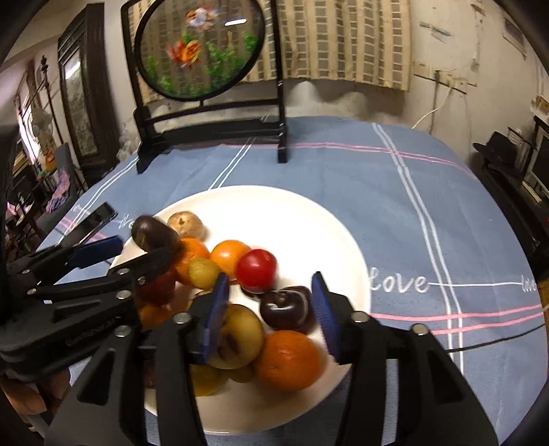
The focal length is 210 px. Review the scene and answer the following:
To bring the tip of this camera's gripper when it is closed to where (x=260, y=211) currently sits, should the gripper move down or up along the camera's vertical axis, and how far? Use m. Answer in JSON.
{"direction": "up", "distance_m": 0.051}

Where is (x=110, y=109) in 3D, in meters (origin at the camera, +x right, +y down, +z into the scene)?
(-1.160, -0.819, 1.013)

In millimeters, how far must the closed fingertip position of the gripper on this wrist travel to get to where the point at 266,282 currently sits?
29

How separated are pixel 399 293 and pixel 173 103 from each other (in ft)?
4.459

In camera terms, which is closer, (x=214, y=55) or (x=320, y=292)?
(x=320, y=292)

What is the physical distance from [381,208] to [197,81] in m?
0.415

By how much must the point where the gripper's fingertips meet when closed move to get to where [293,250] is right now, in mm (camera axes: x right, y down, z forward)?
(21, -10, 84)

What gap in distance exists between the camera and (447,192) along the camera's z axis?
0.251 meters

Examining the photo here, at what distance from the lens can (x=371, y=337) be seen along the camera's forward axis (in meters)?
0.061

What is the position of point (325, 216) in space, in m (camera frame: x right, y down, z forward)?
(0.054, -0.007, 0.208)

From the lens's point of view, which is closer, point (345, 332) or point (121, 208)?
point (345, 332)

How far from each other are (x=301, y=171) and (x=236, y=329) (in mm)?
284

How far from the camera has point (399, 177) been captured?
290 millimetres

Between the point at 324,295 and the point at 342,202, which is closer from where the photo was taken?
the point at 324,295

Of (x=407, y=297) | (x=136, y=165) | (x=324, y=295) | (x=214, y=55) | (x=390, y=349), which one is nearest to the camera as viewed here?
(x=390, y=349)

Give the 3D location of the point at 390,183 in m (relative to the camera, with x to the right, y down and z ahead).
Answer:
(0.180, -0.061, 0.281)

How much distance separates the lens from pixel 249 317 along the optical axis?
115 mm

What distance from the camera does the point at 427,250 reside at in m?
0.190

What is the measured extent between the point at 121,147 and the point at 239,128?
1.344m

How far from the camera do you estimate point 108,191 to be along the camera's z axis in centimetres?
36.3

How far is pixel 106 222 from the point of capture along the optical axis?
0.950 ft

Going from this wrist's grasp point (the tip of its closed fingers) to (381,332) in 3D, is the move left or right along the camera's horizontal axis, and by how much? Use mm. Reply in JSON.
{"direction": "right", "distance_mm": 39}

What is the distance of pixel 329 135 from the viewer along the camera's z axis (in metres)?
0.427

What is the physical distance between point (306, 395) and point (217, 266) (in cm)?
11.8

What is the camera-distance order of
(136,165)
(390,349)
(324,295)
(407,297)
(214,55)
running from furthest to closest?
1. (136,165)
2. (214,55)
3. (407,297)
4. (324,295)
5. (390,349)

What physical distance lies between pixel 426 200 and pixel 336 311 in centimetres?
26.6

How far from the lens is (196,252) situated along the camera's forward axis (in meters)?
0.180
